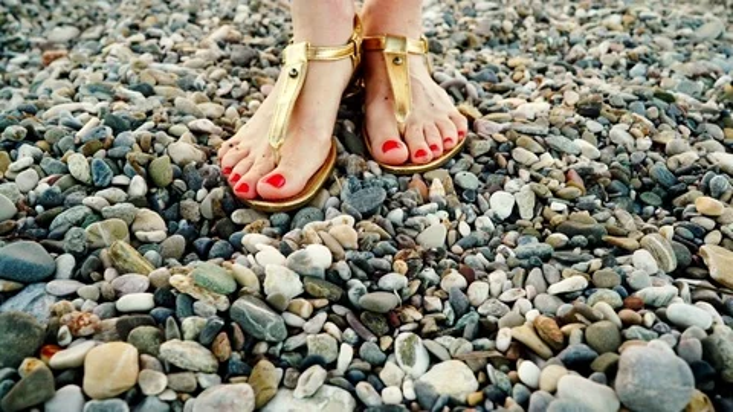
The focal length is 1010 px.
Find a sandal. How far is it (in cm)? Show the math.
Position in the image: (287, 104)
Edge pixels: (278, 211), (356, 16)
Span in the image = sqrt((356 - 278)**2 + (211 - 16)**2) = 210 px
Physical span ~ 18.1 cm
Distance from the camera = focal length * physical span / span in the image = 1010 * 18.1 / 210 = 87.1 cm
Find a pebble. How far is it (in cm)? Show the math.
Position in the image: (110, 370)
Edge pixels: (87, 394), (132, 345)
Span in the image = sqrt((132 - 87)**2 + (394 - 345)**2) = 67 px
Physical span ~ 4.4 cm
Distance from the camera = focal length * physical span / span in the image = 1010 * 4.4 / 67 = 66.3 cm
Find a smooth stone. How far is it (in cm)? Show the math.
Position in the image: (451, 379)
Edge pixels: (420, 376), (477, 385)
Span in the image = sqrt((477 - 420)**2 + (385 - 376)**2) = 58 px
Physical span ~ 4.0 cm
Distance from the camera = focal length * physical span / span in the image = 1010 * 4.0 / 58 = 69.7 cm
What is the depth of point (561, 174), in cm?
88.5
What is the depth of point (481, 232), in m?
0.826
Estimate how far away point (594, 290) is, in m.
0.747
